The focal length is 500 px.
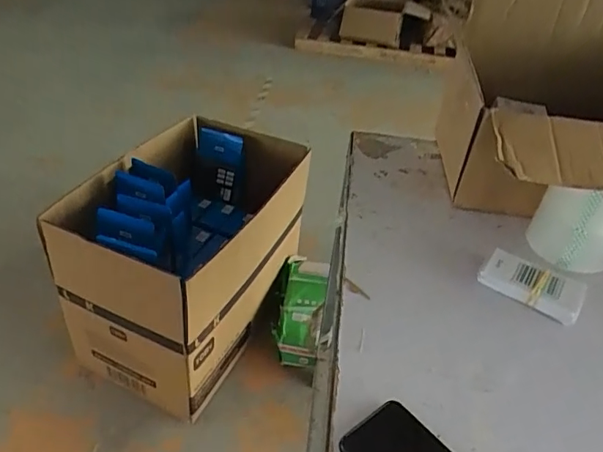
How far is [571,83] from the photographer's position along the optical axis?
38.00 inches

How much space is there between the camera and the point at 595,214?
2.110 ft

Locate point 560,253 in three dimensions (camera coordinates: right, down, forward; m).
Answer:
(0.345, 0.036, 0.687)

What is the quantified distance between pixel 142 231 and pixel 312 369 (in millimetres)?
635

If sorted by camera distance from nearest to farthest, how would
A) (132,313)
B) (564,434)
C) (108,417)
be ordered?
(564,434) < (132,313) < (108,417)

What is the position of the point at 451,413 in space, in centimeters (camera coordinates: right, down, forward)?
(14.3, 17.9, 48.5)

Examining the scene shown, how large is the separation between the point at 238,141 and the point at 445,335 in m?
1.06

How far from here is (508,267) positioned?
64.9 centimetres

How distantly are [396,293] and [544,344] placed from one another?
16.6 centimetres

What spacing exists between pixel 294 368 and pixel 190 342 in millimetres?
458

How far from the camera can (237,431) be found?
1.33 metres

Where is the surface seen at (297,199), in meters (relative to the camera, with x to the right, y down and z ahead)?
(-0.015, -0.077, 1.456)

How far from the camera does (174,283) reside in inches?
37.40

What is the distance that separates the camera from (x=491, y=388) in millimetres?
515

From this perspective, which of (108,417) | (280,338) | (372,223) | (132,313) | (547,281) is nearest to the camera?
(547,281)

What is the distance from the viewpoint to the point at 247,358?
4.932ft

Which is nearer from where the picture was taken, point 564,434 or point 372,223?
point 564,434

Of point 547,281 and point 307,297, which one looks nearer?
point 547,281

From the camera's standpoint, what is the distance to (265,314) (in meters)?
1.57

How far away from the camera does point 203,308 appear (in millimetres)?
1052

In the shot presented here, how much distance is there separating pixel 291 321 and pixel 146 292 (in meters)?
0.52

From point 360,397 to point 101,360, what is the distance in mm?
991

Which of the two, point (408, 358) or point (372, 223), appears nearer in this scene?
point (408, 358)
